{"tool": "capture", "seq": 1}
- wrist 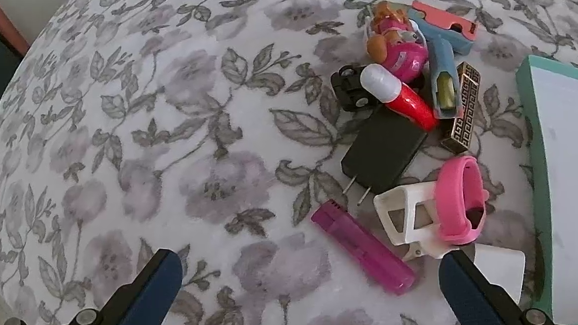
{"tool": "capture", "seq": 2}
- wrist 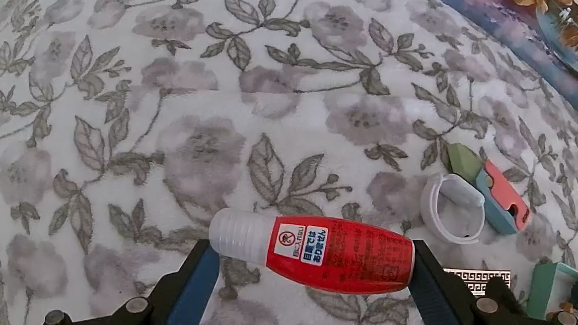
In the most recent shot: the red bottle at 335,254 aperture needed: 2.4 centimeters
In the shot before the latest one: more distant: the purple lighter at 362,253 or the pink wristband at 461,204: the purple lighter
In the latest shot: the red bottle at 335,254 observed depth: 9.8 centimeters
